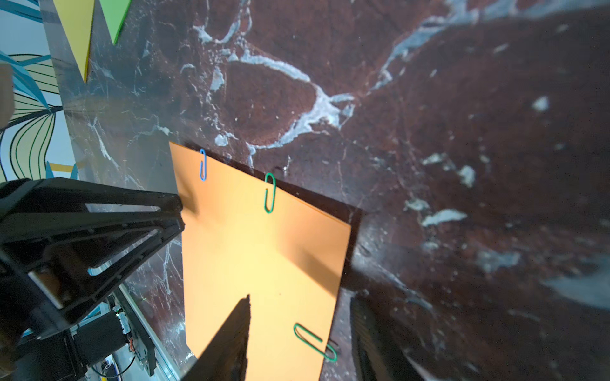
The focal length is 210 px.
Vertical fingertip aim correction toward the green paperclip near (x=315, y=341) (wrist cam) = down
depth reading for the green paperclip near (x=315, y=341) (metres) = 0.12
